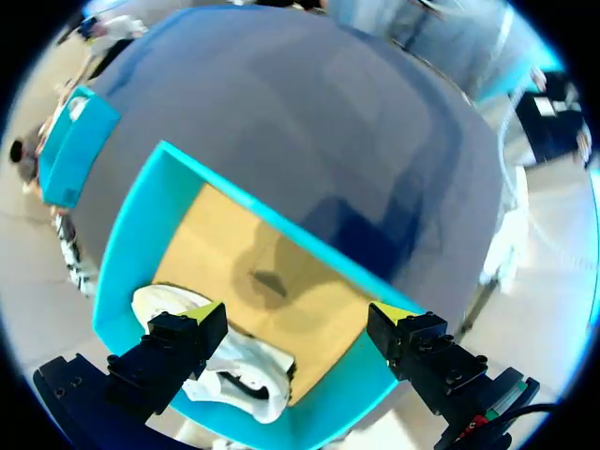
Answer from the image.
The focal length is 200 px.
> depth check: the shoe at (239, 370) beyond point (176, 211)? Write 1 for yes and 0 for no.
0
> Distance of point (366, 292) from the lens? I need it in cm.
29.6 cm.
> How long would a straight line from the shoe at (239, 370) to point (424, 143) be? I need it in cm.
50.4 cm.
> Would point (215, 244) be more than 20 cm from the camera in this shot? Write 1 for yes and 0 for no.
1
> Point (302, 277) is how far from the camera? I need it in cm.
29.4 cm.
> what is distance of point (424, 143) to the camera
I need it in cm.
32.4 cm.
